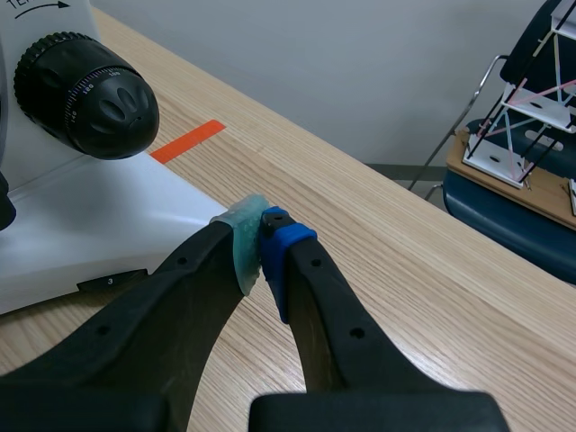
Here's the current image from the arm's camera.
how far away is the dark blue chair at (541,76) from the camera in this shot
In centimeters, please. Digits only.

94.8

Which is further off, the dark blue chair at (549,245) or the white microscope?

dark blue chair

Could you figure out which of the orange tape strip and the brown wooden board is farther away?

brown wooden board

